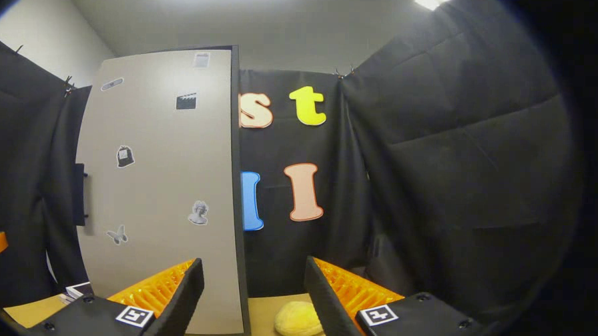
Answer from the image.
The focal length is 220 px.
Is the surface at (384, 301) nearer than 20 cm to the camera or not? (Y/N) Y.
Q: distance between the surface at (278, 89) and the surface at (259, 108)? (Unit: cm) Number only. 14.0
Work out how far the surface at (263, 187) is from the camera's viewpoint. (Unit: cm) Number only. 77.7
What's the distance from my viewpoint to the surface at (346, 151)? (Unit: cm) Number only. 89.3
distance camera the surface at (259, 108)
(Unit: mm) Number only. 804
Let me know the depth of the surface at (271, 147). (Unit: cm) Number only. 81.0
